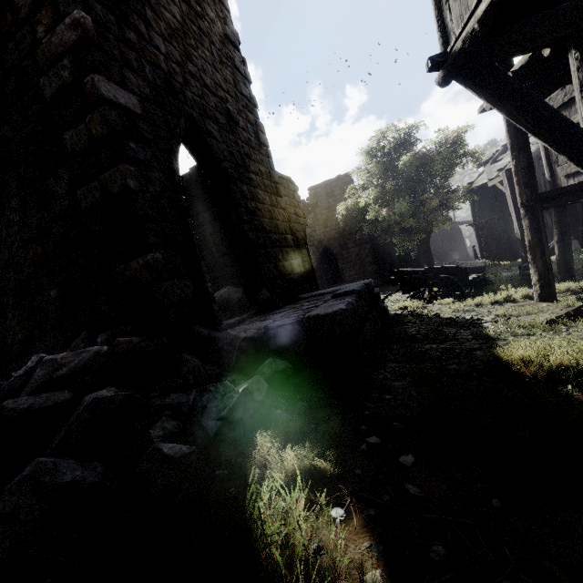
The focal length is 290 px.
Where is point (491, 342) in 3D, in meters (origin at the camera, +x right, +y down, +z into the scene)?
(3.25, 0.84, 4.73)

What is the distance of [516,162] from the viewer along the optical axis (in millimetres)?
7203

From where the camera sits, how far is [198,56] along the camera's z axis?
6672mm

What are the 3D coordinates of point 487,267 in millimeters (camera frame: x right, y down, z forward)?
(13700, -1685, 20344)

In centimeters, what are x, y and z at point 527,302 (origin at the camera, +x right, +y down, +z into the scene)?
(634, 31, 781)

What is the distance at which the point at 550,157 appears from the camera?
9.28 meters

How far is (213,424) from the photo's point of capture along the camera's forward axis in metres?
2.37

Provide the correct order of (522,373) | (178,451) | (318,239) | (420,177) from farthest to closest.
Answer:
(318,239)
(420,177)
(522,373)
(178,451)

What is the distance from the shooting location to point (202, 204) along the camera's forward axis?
1016 cm

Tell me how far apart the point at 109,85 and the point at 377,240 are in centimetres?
2574

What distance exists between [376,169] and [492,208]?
10.5 m

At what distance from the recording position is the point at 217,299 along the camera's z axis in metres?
6.58

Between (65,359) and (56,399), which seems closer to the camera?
(56,399)

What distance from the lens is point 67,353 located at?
2.82 meters

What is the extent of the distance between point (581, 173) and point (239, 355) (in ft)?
36.3

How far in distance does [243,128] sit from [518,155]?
7.04 metres

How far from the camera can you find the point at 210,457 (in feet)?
7.40

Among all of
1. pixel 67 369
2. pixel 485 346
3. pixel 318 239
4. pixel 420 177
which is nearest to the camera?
pixel 67 369

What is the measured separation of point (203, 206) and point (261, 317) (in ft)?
20.9

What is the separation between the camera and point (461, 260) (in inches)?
1459

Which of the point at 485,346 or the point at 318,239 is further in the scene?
the point at 318,239

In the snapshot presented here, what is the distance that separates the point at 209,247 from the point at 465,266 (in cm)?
998

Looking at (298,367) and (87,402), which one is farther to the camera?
(298,367)
